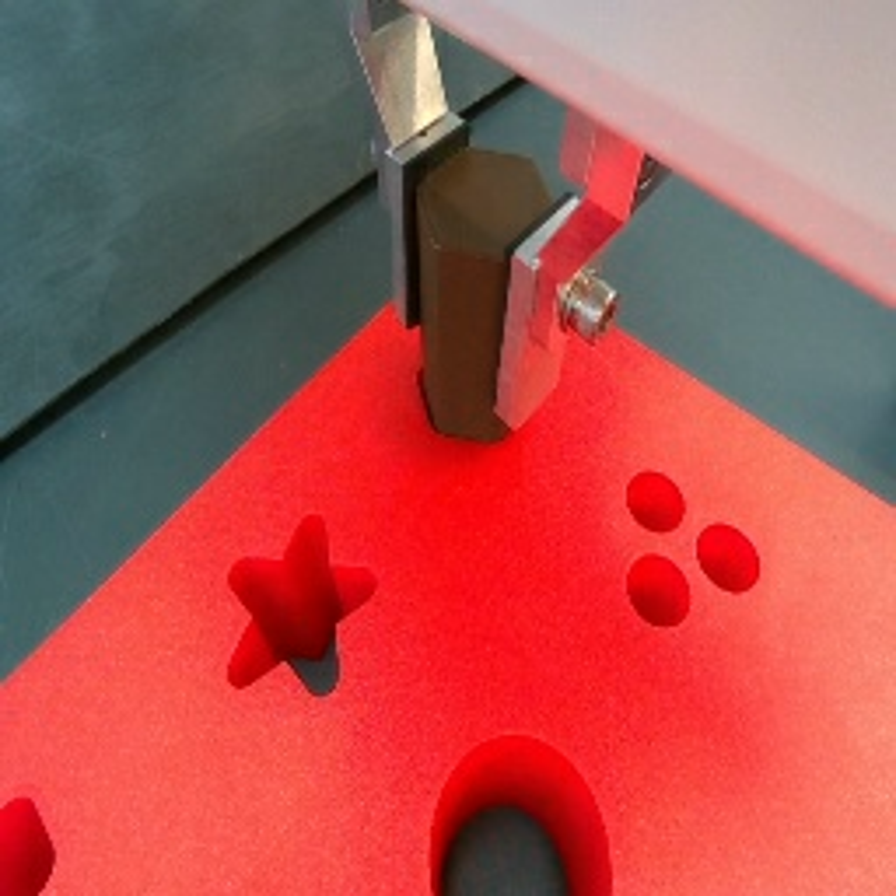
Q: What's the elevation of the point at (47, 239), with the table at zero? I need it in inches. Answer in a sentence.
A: It's 1.6 inches up.
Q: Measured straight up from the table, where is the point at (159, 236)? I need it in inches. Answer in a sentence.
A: Its height is 1.0 inches.
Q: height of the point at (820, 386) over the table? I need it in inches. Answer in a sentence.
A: It's 0.0 inches up.
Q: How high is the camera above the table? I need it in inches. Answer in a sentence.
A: The camera is at 6.8 inches.
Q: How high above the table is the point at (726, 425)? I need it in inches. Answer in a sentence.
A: It's 2.2 inches up.
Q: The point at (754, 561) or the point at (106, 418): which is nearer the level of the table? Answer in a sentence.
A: The point at (106, 418) is lower.
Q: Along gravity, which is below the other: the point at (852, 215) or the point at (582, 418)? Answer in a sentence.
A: The point at (582, 418) is lower.
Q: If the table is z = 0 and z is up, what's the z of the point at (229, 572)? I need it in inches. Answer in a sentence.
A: It's 2.2 inches up.
